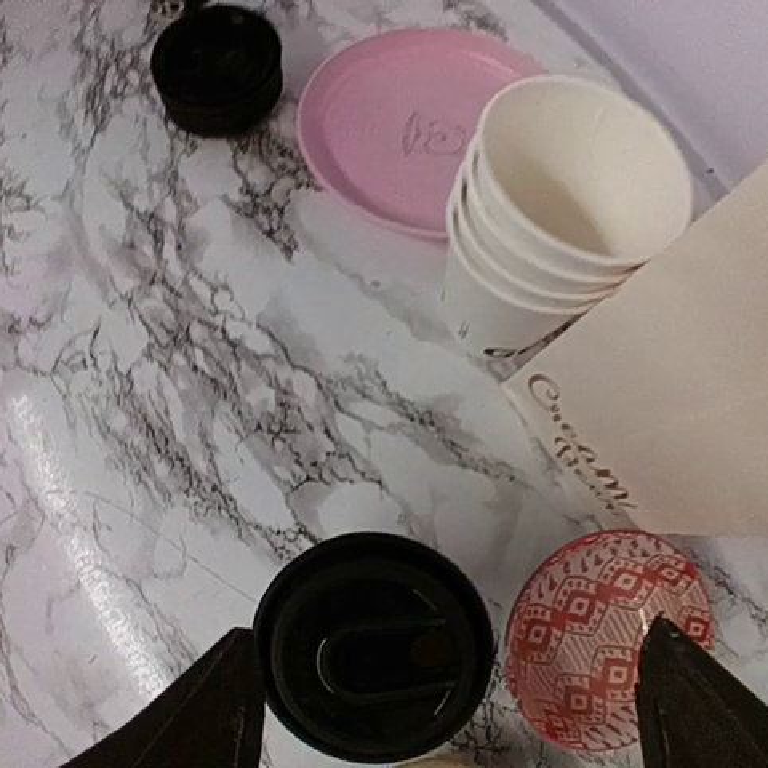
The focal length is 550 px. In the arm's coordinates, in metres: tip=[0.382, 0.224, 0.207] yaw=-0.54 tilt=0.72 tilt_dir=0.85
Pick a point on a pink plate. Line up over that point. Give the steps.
Pink plate: at (389, 111)
Going straight down, the gripper lands at: (410, 598)
Gap right in the picture ≈ -0.008 m
Gap up in the picture ≈ 0.310 m
Picture right, in the arm's axes = (cos(yaw), sin(yaw)) = (cos(-0.54), sin(-0.54)) = (0.858, -0.514)
Picture up, in the arm's axes = (-sin(yaw), cos(yaw)) = (0.514, 0.858)
Move = gap right × picture right + gap up × picture up = -0.008 × (0.858, -0.514) + 0.310 × (0.514, 0.858) = (0.152, 0.270) m
Goal = tip + move = (0.382, 0.224) + (0.152, 0.270) = (0.534, 0.494) m
Distance to move = √(0.152² + 0.270²) = 0.310 m
Lined up to begin with (within 0.02 m)? 0.310 ≥ 0.02, so no
